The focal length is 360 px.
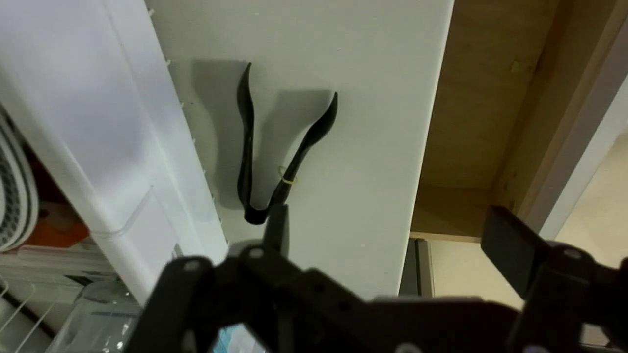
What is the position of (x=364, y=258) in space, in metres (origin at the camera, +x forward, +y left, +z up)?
(0.391, -0.055, -0.090)

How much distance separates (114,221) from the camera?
192mm

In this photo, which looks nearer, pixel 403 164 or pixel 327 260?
pixel 403 164

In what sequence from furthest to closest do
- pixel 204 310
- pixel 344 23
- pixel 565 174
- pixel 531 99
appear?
pixel 531 99 → pixel 565 174 → pixel 344 23 → pixel 204 310

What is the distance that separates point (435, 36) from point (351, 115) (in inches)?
3.14

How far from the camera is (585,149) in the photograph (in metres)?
0.320

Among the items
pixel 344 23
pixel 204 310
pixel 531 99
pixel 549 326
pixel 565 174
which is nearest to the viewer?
pixel 549 326

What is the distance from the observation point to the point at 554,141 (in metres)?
0.356

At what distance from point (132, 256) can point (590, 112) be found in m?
0.372

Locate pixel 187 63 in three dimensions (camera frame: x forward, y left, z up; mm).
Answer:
(271, 95, 85)

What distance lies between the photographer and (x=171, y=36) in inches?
10.18

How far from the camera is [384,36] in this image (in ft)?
0.776

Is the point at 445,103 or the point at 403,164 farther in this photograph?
the point at 445,103

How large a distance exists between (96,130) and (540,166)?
1.313 ft

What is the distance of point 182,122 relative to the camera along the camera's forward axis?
0.253 metres

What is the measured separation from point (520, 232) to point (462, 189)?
42.5 centimetres

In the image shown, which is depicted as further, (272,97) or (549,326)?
(272,97)

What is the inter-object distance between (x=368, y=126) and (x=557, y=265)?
0.190 m

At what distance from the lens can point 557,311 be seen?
8.2 cm

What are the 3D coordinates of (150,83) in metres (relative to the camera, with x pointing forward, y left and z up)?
(0.214, 0.097, 0.055)

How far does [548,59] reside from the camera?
0.374 m

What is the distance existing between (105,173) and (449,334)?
0.173m

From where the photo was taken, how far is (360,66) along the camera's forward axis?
25.2 cm
